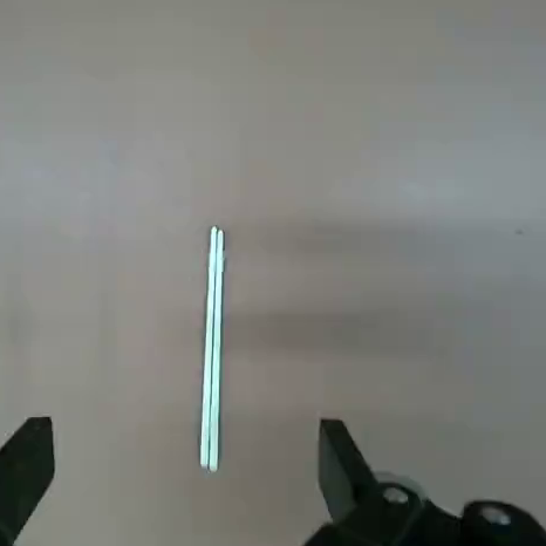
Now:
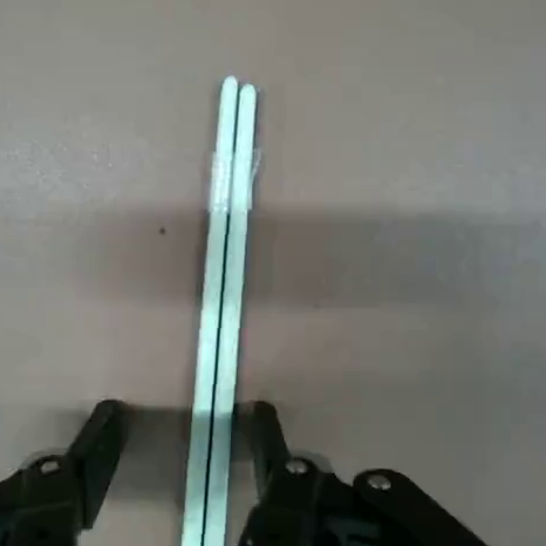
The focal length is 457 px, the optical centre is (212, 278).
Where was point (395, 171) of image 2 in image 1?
[273, 255]
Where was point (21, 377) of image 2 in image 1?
[142, 333]
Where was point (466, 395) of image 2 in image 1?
[305, 334]
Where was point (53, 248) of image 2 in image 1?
[153, 287]
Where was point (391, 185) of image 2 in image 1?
[272, 260]
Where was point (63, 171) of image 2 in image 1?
[156, 260]
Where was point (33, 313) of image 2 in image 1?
[146, 310]
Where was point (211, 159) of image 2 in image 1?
[208, 254]
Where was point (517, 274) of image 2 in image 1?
[320, 289]
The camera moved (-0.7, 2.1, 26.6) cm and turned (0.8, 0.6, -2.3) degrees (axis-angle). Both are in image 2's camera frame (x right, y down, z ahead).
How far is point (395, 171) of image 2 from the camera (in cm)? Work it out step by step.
In image 1: (273, 255)
Lens distortion: small
Without the rotation = (273, 255) rotated by (-0.8, -0.6, 2.3) degrees = (269, 264)
Shift in x = 269 - 395 = -126 px
Pixels from centre = 269 - 212 = 57 px
Depth = (focal length × move right - pixels from centre × move ahead) / shift = (457 × (-0.7) - 57 × 26.6) / (-126) = (-319.9 - 1516.2) / (-126) = -1836.1 / (-126) = 14.6 cm
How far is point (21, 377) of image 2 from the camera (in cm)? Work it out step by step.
In image 1: (142, 333)
Lens distortion: small
Without the rotation = (142, 333) rotated by (-0.8, -0.6, 2.3) degrees = (135, 337)
Shift in x = 135 - 21 = 114 px
Pixels from centre = 135 - 212 = -77 px
Depth = (focal length × move right - pixels from centre × move ahead) / shift = (457 × (-0.7) - (-77) × 26.6) / 114 = (-319.9 - (-2048.2)) / 114 = 1728.3 / 114 = 15.2 cm
